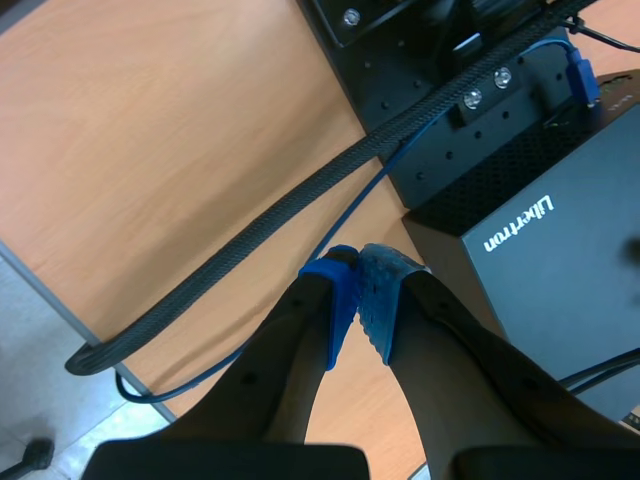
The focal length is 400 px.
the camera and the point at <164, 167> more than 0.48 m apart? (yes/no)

No.

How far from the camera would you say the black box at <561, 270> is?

Approximately 0.278 m.

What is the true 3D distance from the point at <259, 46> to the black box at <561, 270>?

Approximately 0.259 m.

